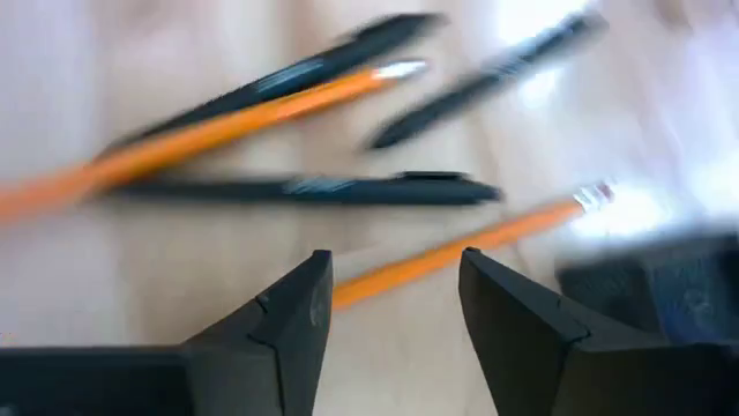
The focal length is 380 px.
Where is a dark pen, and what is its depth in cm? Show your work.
Pixel: (417, 188)
Opposite edges: (121, 188), (497, 188)
Apparent size = 497 - 121 = 376 px
Physical size ≈ 13.9 cm
Depth = focal length × physical size / apparent size = 380 × 13.9 / 376 = 14.0 cm
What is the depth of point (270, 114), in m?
0.134
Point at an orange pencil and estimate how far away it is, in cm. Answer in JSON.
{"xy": [54, 191], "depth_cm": 11.2}
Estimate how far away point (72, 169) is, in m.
0.116
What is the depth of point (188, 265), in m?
0.121
